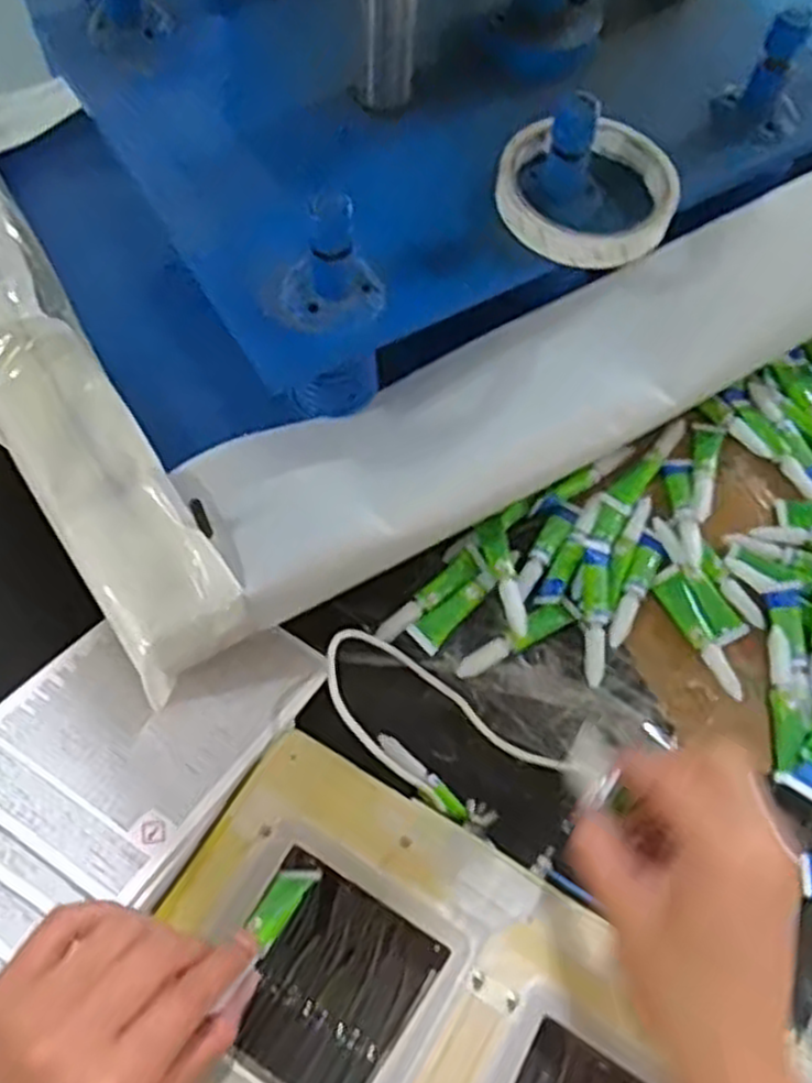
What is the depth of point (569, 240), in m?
0.432
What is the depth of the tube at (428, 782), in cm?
45.5
